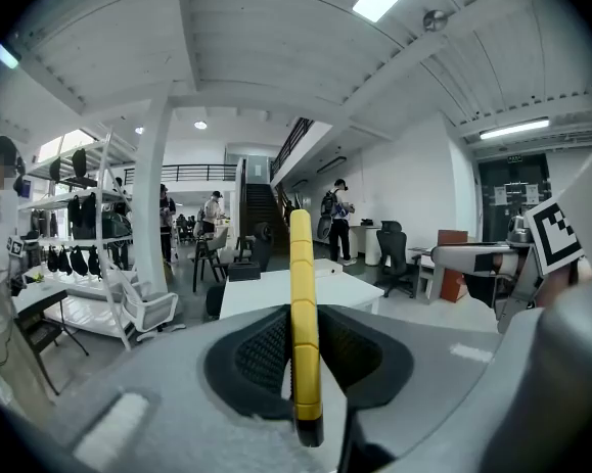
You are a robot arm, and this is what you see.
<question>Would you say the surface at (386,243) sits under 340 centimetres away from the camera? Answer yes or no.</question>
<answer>yes</answer>
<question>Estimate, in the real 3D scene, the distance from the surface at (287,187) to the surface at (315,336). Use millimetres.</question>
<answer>About 5792 millimetres apart.</answer>
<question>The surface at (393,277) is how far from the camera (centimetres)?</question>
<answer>Looks like 219.2 centimetres.</answer>
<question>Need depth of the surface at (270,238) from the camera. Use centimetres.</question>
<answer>About 135.6 centimetres from the camera.</answer>
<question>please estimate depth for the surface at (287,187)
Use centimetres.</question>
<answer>555.1 centimetres.</answer>
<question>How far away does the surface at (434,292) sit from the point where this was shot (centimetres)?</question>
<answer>It's about 162.9 centimetres away.</answer>
